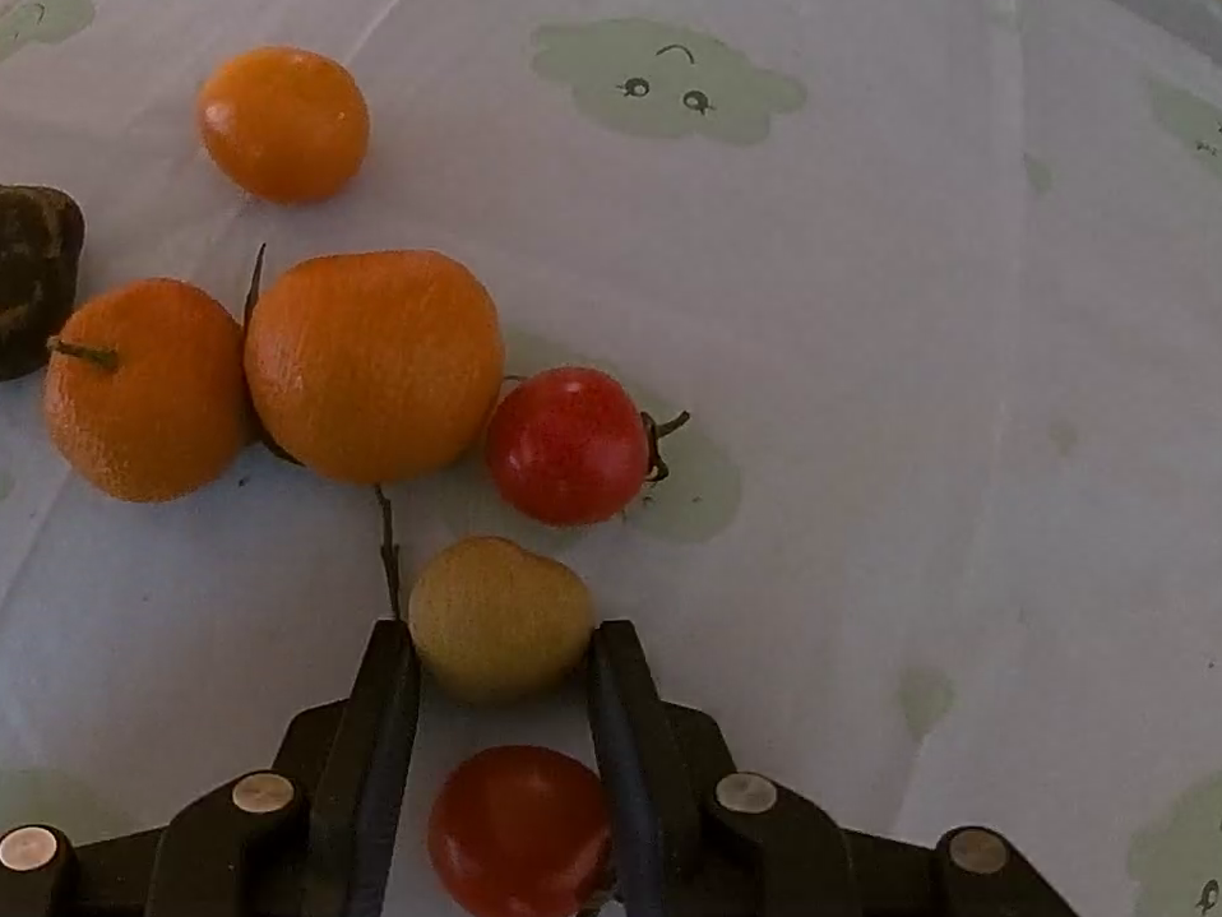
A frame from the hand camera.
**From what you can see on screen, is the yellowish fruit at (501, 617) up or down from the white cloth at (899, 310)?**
down

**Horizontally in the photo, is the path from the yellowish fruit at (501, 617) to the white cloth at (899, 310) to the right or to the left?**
right

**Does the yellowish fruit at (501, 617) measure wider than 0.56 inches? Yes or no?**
Yes

